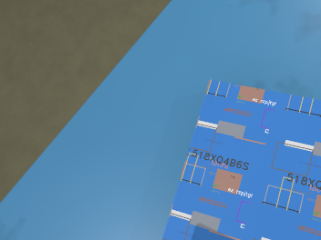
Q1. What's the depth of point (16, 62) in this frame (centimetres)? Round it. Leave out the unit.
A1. 140

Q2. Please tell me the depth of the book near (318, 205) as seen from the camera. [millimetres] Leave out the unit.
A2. 220

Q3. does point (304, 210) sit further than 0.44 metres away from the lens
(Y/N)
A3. N

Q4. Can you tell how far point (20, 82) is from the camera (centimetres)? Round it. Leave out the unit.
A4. 137

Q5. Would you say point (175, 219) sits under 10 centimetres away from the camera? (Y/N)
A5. N

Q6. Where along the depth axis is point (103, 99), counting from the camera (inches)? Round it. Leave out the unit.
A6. 12

